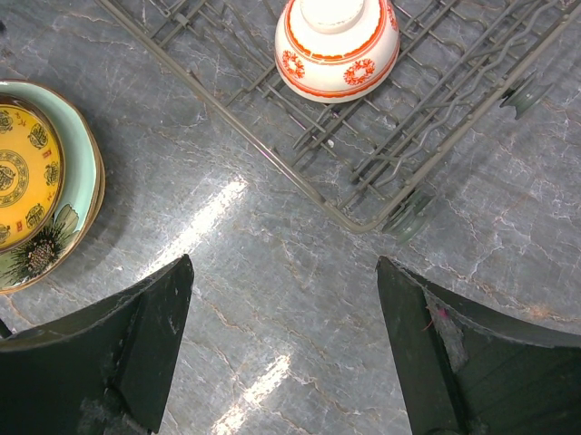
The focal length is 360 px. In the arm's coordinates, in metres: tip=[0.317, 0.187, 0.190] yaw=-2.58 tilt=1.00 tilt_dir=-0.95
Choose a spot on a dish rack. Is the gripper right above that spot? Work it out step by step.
Dish rack: pixel (359, 156)
Going straight down, the gripper lands at: (304, 266)
Offset right in the picture ~ 0.053 m
Offset up in the picture ~ 0.100 m
Picture right, in the arm's axes = (cos(yaw), sin(yaw)) = (cos(-2.58), sin(-2.58)) = (-0.846, -0.533)
Picture up, in the arm's axes = (-sin(yaw), cos(yaw)) = (0.533, -0.846)
Move = offset right * picture right + offset up * picture up = 0.053 * (-0.846, -0.533) + 0.100 * (0.533, -0.846) = (0.008, -0.113) m
Goal = tip + move = (0.317, 0.187) + (0.008, -0.113) = (0.325, 0.074) m
Length of the move = sqrt(0.008**2 + (-0.113)**2) = 0.113 m
Lined up (within 0.02 m)? 0.113 >= 0.02, so no
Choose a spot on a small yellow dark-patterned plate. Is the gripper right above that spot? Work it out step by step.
Small yellow dark-patterned plate: pixel (31, 149)
Going straight down, the gripper lands at: (304, 266)
Offset right in the picture ~ -0.256 m
Offset up in the picture ~ 0.111 m
Picture right, in the arm's axes = (cos(yaw), sin(yaw)) = (cos(-2.58), sin(-2.58)) = (-0.846, -0.533)
Picture up, in the arm's axes = (-sin(yaw), cos(yaw)) = (0.533, -0.846)
Move = offset right * picture right + offset up * picture up = -0.256 * (-0.846, -0.533) + 0.111 * (0.533, -0.846) = (0.276, 0.043) m
Goal = tip + move = (0.317, 0.187) + (0.276, 0.043) = (0.593, 0.230) m
Length of the move = sqrt(0.276**2 + 0.043**2) = 0.279 m
Lined up (within 0.02 m)? 0.279 >= 0.02, so no
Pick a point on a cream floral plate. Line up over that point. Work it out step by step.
Cream floral plate: pixel (27, 263)
Going straight down, the gripper lands at: (304, 266)
Offset right in the picture ~ -0.253 m
Offset up in the picture ~ 0.005 m
Picture right, in the arm's axes = (cos(yaw), sin(yaw)) = (cos(-2.58), sin(-2.58)) = (-0.846, -0.533)
Picture up, in the arm's axes = (-sin(yaw), cos(yaw)) = (0.533, -0.846)
Move = offset right * picture right + offset up * picture up = -0.253 * (-0.846, -0.533) + 0.005 * (0.533, -0.846) = (0.217, 0.131) m
Goal = tip + move = (0.317, 0.187) + (0.217, 0.131) = (0.534, 0.318) m
Length of the move = sqrt(0.217**2 + 0.131**2) = 0.253 m
Lined up to begin with (within 0.02 m)? 0.253 >= 0.02, so no
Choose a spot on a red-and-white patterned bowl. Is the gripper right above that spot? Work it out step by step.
Red-and-white patterned bowl: pixel (338, 45)
Going straight down, the gripper lands at: (304, 266)
Offset right in the picture ~ 0.032 m
Offset up in the picture ~ 0.171 m
Picture right, in the arm's axes = (cos(yaw), sin(yaw)) = (cos(-2.58), sin(-2.58)) = (-0.846, -0.533)
Picture up, in the arm's axes = (-sin(yaw), cos(yaw)) = (0.533, -0.846)
Move = offset right * picture right + offset up * picture up = 0.032 * (-0.846, -0.533) + 0.171 * (0.533, -0.846) = (0.064, -0.162) m
Goal = tip + move = (0.317, 0.187) + (0.064, -0.162) = (0.381, 0.025) m
Length of the move = sqrt(0.064**2 + (-0.162)**2) = 0.174 m
Lined up (within 0.02 m)? 0.174 >= 0.02, so no
